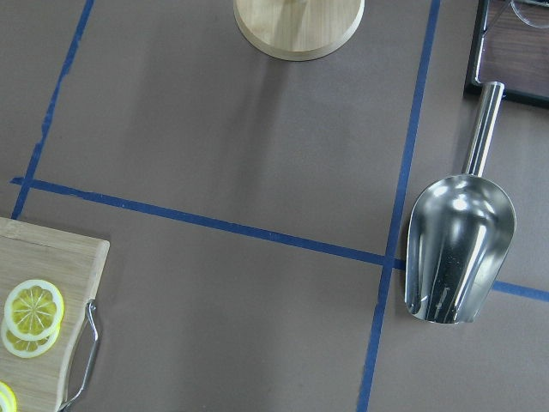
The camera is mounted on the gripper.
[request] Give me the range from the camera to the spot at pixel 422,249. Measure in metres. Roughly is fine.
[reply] 0.39 m
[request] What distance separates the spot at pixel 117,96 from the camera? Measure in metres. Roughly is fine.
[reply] 0.45 m
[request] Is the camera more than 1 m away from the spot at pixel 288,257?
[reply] no
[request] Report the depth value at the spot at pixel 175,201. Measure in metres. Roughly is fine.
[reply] 0.43 m
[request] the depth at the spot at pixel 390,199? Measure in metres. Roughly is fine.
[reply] 0.42 m
